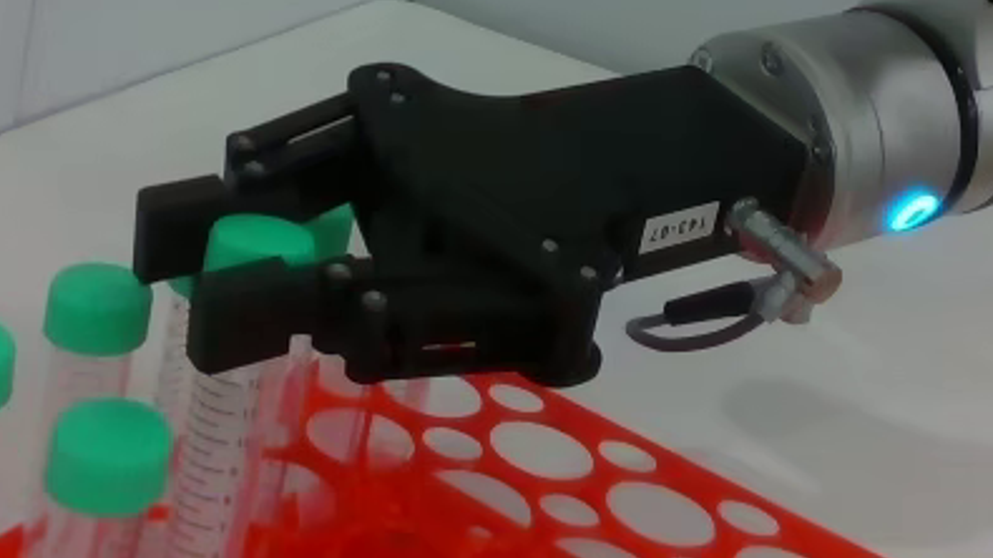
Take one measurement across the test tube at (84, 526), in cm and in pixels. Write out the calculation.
True size ≈ 1.6 cm
Opposite edges: (46, 520), (140, 537)
Apparent size = √((140 − 46)² + (537 − 520)²) = 96 px
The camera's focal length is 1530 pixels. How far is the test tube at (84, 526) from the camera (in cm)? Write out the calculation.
Depth = focal length × true size / apparent size = 1530 × 1.6 / 96 = 25.5 cm
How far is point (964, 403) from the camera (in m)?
0.629
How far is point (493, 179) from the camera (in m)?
0.318
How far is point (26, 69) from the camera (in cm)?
66.2
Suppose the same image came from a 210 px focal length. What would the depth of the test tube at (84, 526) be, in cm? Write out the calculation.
Depth = focal length × true size / apparent size = 210 × 1.6 / 96 = 3.5 cm
